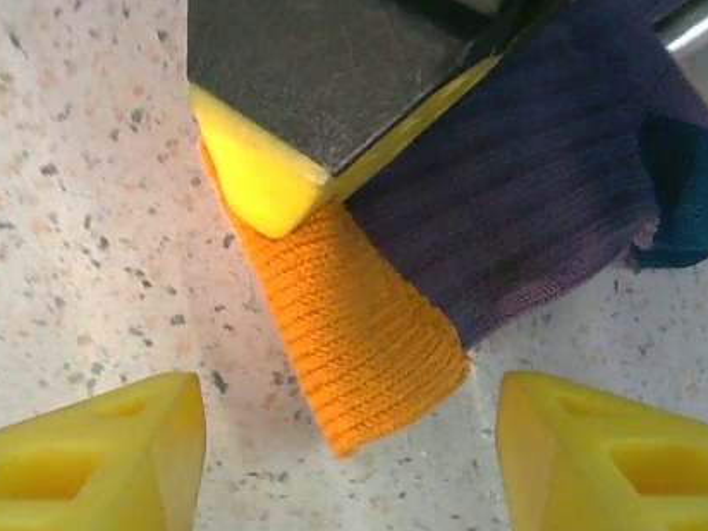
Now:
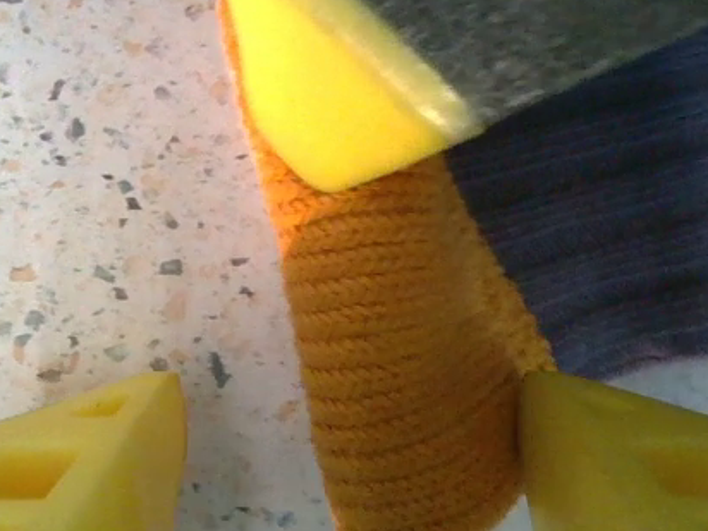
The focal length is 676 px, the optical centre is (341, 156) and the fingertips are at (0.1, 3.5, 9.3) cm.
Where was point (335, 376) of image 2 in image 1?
[304, 339]
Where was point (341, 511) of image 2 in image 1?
[328, 425]
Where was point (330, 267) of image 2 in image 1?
[289, 278]
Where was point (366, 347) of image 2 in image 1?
[319, 318]
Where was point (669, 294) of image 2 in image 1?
[505, 272]
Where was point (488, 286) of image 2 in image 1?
[390, 281]
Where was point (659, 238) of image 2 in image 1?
[491, 238]
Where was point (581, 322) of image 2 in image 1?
[458, 300]
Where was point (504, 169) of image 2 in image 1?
[389, 214]
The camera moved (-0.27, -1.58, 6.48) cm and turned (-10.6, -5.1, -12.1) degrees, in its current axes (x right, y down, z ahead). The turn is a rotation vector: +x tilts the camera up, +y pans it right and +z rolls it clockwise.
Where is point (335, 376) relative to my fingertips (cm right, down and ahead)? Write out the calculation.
Match in image 1: (304, 339)
Lens distortion: small
With the camera's turn undone = (304, 339) rotated by (10.6, 5.1, 12.1) degrees = (341, 205)
Shift in y = 205 - 376 = -171 px
Pixels from centre = 205 - 156 = 49 px
Depth = (focal length * move down - pixels from centre * move ahead) / shift = (676 * (-1.58) - 49 * 6.48) / (-171) = (-1068.08 - 317.52) / (-171) = -1385.6 / (-171) = 8.1 cm
Right of the camera = (x - centre x) * depth / focal length = (335 - 341) * 8.1 / 676 = -0.1 cm
Down from the camera = (y - centre y) * depth / focal length = (376 - 156) * 8.1 / 676 = 2.6 cm
From the fingertips = (right, down, depth) - fingertips = (-0.1, 2.6, 8.1) - (0.1, 3.5, 9.3) = (-0.2, -0.9, -1.2) cm
Between the fingers? maybe
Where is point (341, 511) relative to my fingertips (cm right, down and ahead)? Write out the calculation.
Match in image 1: (328, 425)
Lens distortion: small
With the camera's turn undone = (328, 425) rotated by (10.6, 5.1, 12.1) degrees = (347, 287)
Shift in y = 287 - 511 = -224 px
Pixels from centre = 287 - 156 = 131 px
Depth = (focal length * move down - pixels from centre * move ahead) / shift = (676 * (-1.58) - 131 * 6.48) / (-224) = (-1068.08 - 848.88) / (-224) = -1916.96 / (-224) = 8.6 cm
Right of the camera = (x - centre x) * depth / focal length = (341 - 341) * 8.6 / 676 = 0.0 cm
Down from the camera = (y - centre y) * depth / focal length = (511 - 156) * 8.6 / 676 = 4.5 cm
From the fingertips = (right, down, depth) - fingertips = (0.0, 4.5, 8.6) - (0.1, 3.5, 9.3) = (-0.1, 1.0, -0.7) cm
Between the fingers? yes
